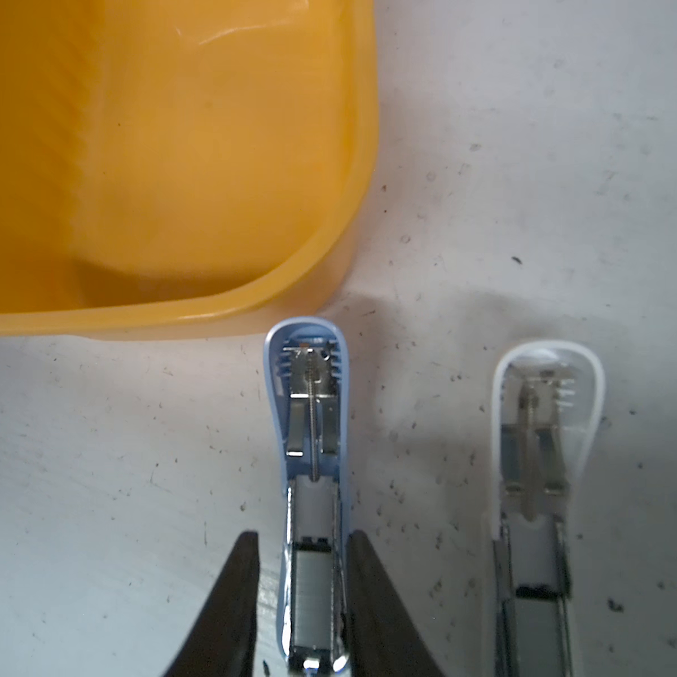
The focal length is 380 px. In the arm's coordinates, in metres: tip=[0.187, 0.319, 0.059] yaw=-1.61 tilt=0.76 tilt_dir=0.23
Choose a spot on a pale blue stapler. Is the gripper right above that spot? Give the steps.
Pale blue stapler: pixel (310, 445)
Spot straight below the gripper: (323, 520)
Offset right in the picture ≈ -0.004 m
Offset up in the picture ≈ 0.023 m
Picture right, in the arm's axes = (cos(yaw), sin(yaw)) = (cos(-1.61), sin(-1.61)) = (-0.039, -0.999)
Picture up, in the arm's axes = (-sin(yaw), cos(yaw)) = (0.999, -0.039)
Move = offset right × picture right + offset up × picture up = -0.004 × (-0.039, -0.999) + 0.023 × (0.999, -0.039) = (0.023, 0.003) m
New position = tip + move = (0.187, 0.319) + (0.023, 0.003) = (0.210, 0.322) m
Length of the move = √(0.023² + 0.003²) = 0.023 m
Lined up (within 0.02 m)? 0.023 ≥ 0.02, so no
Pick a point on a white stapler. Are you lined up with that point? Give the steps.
White stapler: pixel (535, 469)
Spot straight below the gripper: (323, 520)
Offset right in the picture ≈ 0.065 m
Offset up in the picture ≈ 0.016 m
Picture right, in the arm's axes = (cos(yaw), sin(yaw)) = (cos(-1.61), sin(-1.61)) = (-0.039, -0.999)
Picture up, in the arm's axes = (-sin(yaw), cos(yaw)) = (0.999, -0.039)
Move = offset right × picture right + offset up × picture up = 0.065 × (-0.039, -0.999) + 0.016 × (0.999, -0.039) = (0.013, -0.066) m
New position = tip + move = (0.187, 0.319) + (0.013, -0.066) = (0.200, 0.253) m
Length of the move = √(0.013² + (-0.066)²) = 0.067 m
Lined up (within 0.02 m)? 0.067 ≥ 0.02, so no
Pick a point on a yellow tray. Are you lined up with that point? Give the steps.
Yellow tray: pixel (125, 320)
Spot straight below the gripper: (323, 520)
Offset right in the picture ≈ -0.043 m
Offset up in the picture ≈ 0.053 m
Picture right, in the arm's axes = (cos(yaw), sin(yaw)) = (cos(-1.61), sin(-1.61)) = (-0.039, -0.999)
Picture up, in the arm's axes = (-sin(yaw), cos(yaw)) = (0.999, -0.039)
Move = offset right × picture right + offset up × picture up = -0.043 × (-0.039, -0.999) + 0.053 × (0.999, -0.039) = (0.055, 0.041) m
New position = tip + move = (0.187, 0.319) + (0.055, 0.041) = (0.242, 0.360) m
Length of the move = √(0.055² + 0.041²) = 0.069 m
Lined up (within 0.02 m)? 0.069 ≥ 0.02, so no
